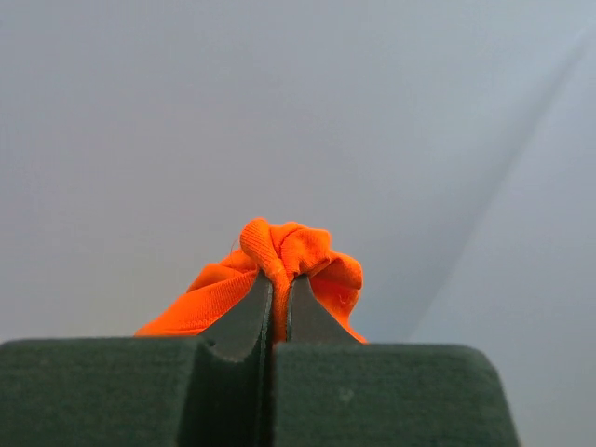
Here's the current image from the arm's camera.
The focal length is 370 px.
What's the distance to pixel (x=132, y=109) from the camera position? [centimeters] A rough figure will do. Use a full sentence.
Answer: Pixel (x=132, y=109) sits 48 centimeters from the camera.
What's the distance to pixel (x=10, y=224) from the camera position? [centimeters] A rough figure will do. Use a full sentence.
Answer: Pixel (x=10, y=224) sits 49 centimeters from the camera.
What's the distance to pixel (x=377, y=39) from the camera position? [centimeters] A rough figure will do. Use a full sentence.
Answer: Pixel (x=377, y=39) sits 55 centimeters from the camera.
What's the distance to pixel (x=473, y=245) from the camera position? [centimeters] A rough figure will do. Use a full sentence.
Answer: Pixel (x=473, y=245) sits 70 centimeters from the camera.
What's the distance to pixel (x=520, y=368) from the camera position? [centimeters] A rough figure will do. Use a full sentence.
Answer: Pixel (x=520, y=368) sits 76 centimeters from the camera.
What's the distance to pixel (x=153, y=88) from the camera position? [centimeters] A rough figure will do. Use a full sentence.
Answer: Pixel (x=153, y=88) sits 48 centimeters from the camera.
